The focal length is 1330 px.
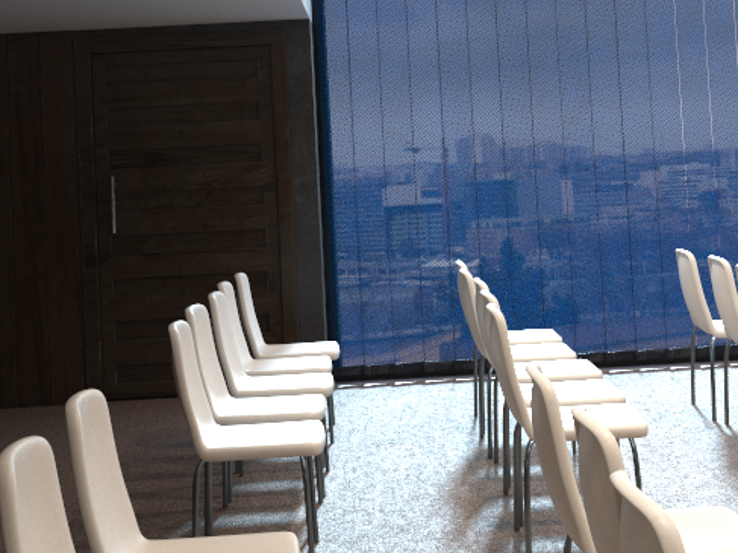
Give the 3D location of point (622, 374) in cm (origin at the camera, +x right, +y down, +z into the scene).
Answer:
(166, 64, 888)

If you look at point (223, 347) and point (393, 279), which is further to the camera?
point (393, 279)

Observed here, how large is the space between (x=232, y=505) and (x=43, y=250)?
3.45 meters

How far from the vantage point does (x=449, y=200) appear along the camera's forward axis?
9.04 meters

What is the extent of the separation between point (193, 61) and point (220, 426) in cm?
412

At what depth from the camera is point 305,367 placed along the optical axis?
6.68m

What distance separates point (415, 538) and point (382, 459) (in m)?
1.44

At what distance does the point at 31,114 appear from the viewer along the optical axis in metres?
8.79

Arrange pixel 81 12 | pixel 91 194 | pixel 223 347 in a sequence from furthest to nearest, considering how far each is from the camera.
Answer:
pixel 91 194 → pixel 81 12 → pixel 223 347

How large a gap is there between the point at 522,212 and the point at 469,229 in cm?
38

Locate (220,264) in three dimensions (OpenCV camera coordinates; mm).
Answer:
(-981, -89, 8891)

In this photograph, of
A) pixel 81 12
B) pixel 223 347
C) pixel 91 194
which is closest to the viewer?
pixel 223 347

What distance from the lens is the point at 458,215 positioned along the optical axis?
9.06 m

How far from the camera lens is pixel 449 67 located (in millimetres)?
8973

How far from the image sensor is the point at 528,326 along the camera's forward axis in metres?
9.12

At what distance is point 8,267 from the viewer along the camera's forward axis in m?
8.87

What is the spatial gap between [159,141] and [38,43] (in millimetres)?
1039

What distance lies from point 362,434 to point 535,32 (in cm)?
316

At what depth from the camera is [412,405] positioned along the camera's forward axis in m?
8.20

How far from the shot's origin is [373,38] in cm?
899

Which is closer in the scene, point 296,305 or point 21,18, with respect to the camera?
point 21,18

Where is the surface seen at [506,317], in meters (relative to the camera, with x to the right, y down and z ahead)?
(0.94, 0.27, 9.13)
